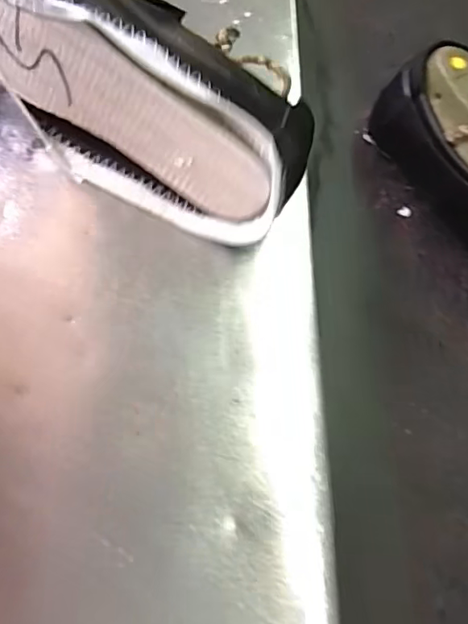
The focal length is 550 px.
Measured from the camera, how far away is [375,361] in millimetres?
379

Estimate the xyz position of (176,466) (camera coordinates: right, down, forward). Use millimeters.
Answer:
(-31, 74, 302)

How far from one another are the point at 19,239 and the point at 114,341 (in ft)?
0.276

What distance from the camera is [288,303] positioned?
327 mm

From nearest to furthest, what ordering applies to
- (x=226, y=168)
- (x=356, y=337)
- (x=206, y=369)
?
(x=226, y=168), (x=206, y=369), (x=356, y=337)

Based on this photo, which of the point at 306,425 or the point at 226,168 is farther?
the point at 306,425

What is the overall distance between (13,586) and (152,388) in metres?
0.108

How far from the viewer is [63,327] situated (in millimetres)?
307

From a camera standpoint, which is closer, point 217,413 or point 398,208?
point 217,413

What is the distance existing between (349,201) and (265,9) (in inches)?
6.22

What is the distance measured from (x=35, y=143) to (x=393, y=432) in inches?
11.14

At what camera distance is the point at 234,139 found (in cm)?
26.6

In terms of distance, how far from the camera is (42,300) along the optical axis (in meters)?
0.308

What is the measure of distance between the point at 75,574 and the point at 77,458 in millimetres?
49

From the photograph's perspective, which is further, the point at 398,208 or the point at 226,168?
the point at 398,208

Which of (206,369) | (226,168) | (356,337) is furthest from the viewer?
(356,337)

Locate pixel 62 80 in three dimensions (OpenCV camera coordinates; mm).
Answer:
(-93, -126, 274)

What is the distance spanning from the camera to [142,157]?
299 millimetres

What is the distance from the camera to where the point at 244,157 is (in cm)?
27.3

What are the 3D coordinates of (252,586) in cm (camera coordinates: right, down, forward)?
(0.6, 12.1, 29.4)

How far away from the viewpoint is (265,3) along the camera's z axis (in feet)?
1.265

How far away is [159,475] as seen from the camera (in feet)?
0.986

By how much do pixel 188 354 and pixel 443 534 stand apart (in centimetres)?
17.0
